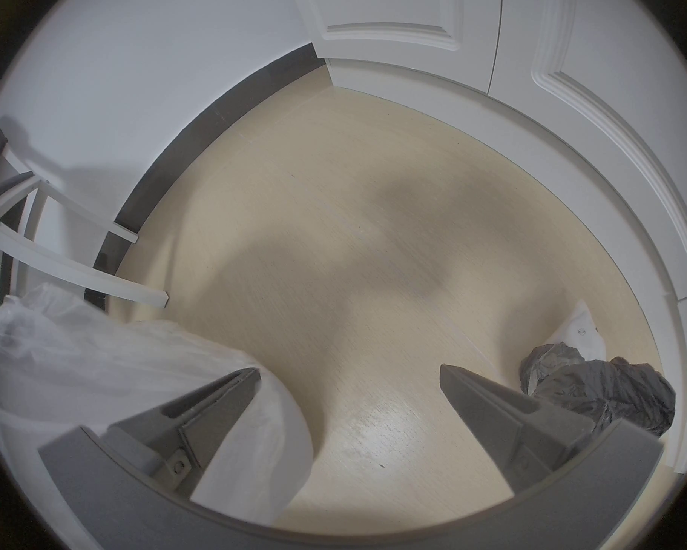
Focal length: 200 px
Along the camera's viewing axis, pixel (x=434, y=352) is 18.7 centimeters out.
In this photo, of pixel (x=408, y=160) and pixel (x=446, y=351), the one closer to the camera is pixel (x=446, y=351).
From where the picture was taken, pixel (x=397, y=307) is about 21.0 centimeters away.
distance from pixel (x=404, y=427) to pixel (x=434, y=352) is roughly 8.9 centimeters
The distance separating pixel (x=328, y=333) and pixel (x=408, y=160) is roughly 27.2 centimeters.
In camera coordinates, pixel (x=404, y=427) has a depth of 17.2 centimeters.
